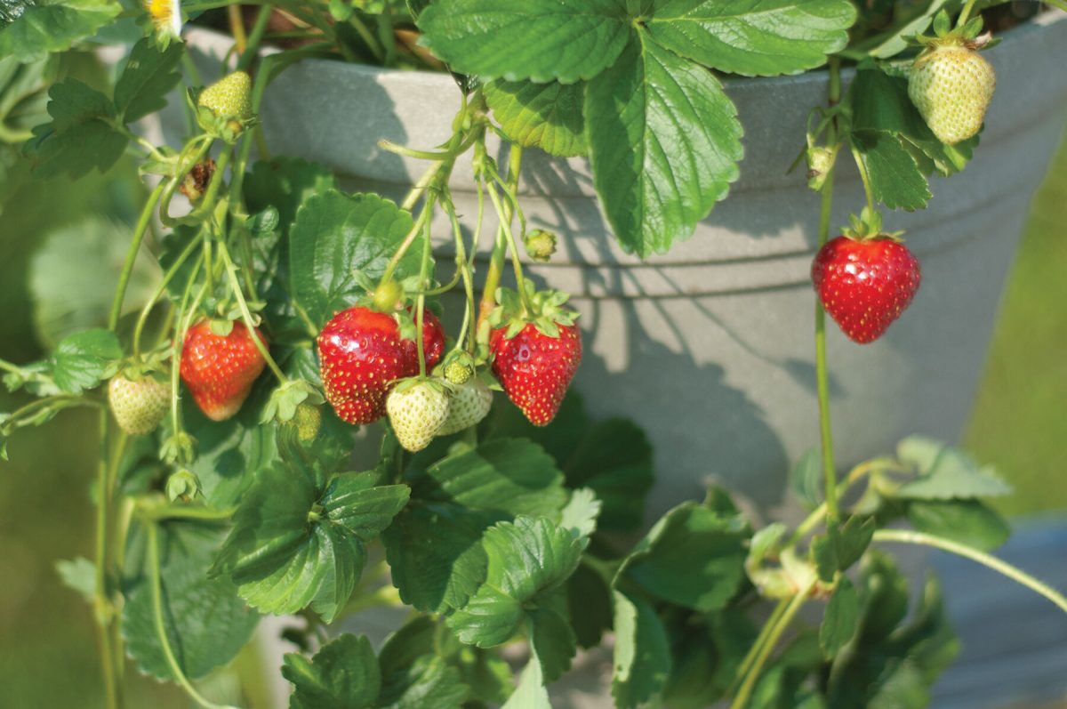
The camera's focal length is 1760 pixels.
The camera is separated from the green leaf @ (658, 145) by 48.1 centimeters.
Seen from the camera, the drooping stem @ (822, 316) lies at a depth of 53.6 centimeters.
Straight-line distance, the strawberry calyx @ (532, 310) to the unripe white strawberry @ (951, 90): 13.4 centimeters.
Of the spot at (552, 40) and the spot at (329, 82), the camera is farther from the spot at (329, 82).
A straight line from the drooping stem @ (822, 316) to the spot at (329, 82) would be 16.7 centimeters long.
